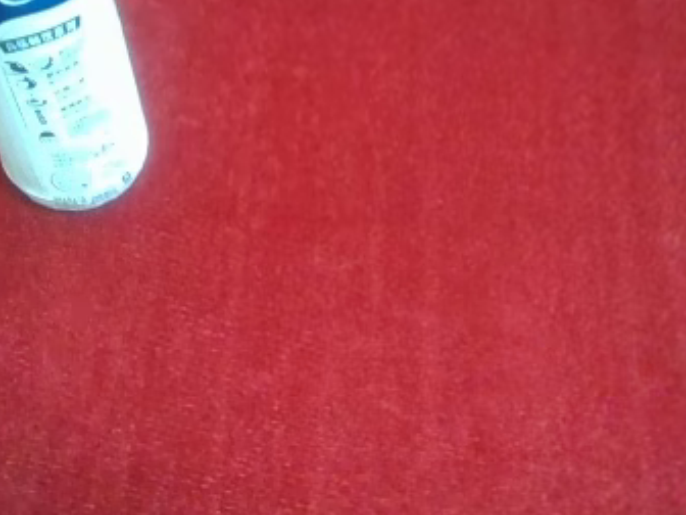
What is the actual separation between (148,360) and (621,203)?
0.171 metres

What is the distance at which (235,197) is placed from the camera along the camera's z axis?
0.440 metres

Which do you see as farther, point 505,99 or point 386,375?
point 505,99

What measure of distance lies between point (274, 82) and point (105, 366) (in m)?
0.127

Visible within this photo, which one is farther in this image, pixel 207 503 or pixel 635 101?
pixel 635 101

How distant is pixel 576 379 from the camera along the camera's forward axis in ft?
1.337

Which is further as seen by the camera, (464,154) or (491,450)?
(464,154)

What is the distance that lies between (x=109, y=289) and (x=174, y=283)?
0.87 inches

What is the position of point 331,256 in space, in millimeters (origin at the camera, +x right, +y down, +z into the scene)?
(-4, 0, 429)

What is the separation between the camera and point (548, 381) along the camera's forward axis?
16.02 inches

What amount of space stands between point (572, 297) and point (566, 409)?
1.58 inches

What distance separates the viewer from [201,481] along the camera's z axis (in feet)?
1.280

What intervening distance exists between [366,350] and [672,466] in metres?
0.100

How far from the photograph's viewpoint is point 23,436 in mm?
397

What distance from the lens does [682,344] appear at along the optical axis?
1.358 feet

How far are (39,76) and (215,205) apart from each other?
88 millimetres

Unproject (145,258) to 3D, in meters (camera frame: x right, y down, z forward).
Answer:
(-0.068, 0.000, 0.428)

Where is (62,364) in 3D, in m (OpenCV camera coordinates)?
(-0.092, 0.035, 0.409)

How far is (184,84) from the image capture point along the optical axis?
46.4 centimetres

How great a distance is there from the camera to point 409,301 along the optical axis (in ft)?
1.379

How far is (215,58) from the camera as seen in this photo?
471mm
